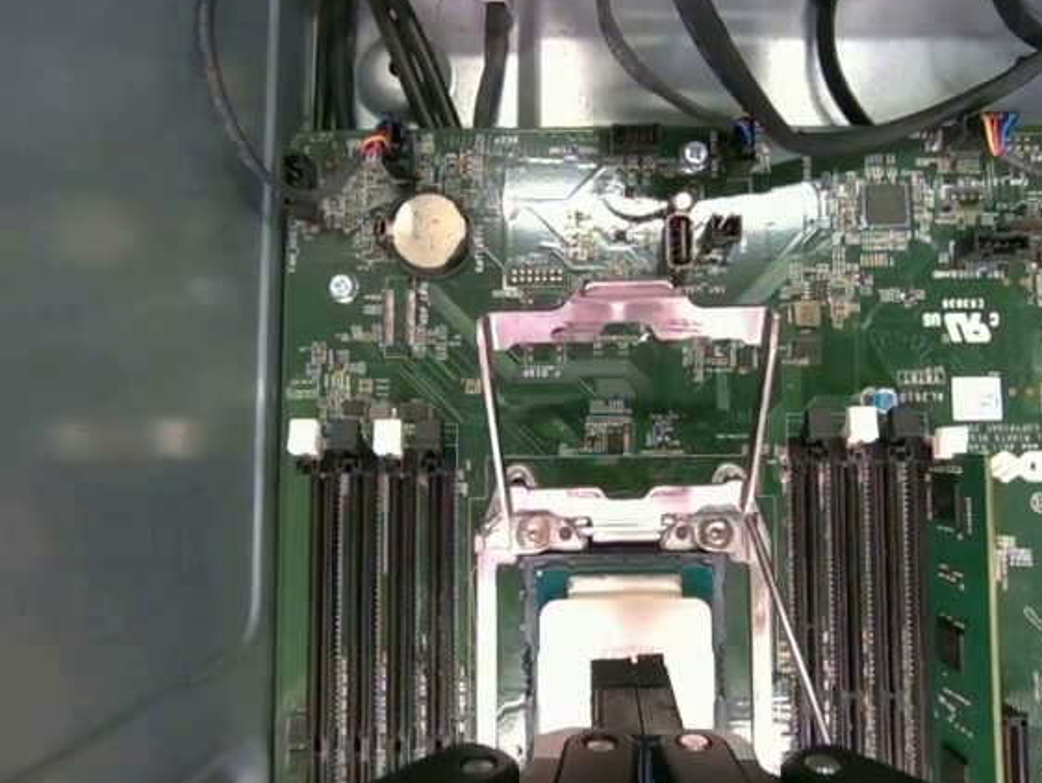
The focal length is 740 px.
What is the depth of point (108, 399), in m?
0.129
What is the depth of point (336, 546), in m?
0.190
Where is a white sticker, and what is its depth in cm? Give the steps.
Pixel: (974, 392)
Endpoints: (952, 398), (1002, 398)
Size in the image = 1002 - 952 = 50 px
Actual size ≈ 1.4 cm
Distance = focal length · actual size / size in the image = 740 · 1.4 / 50 = 20.7 cm
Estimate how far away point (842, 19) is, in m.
0.216
